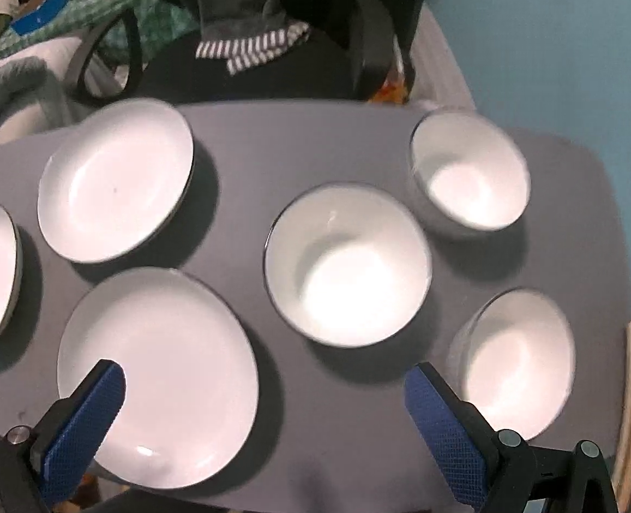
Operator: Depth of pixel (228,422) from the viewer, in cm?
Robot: 23.1
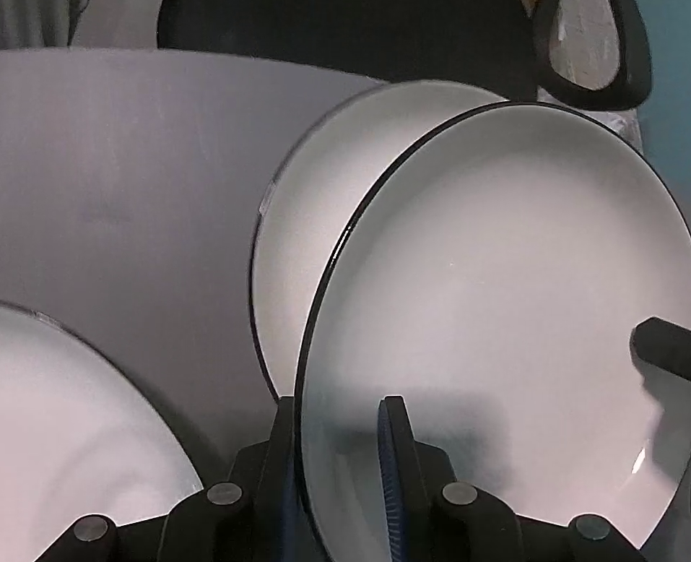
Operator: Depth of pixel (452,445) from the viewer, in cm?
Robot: 13.0
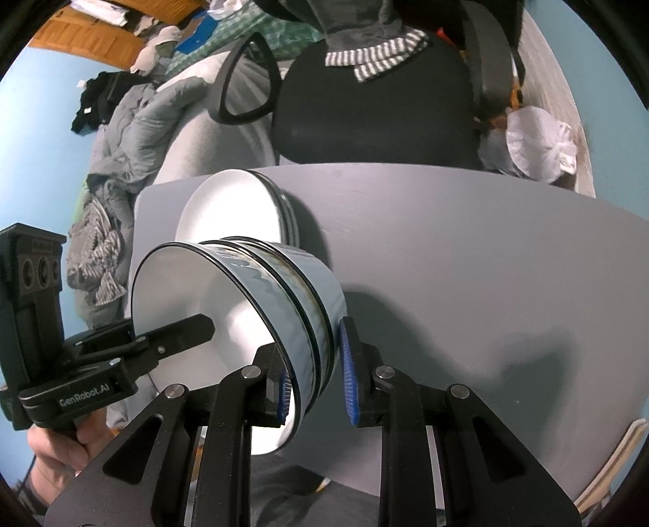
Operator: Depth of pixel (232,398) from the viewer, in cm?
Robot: 6.3
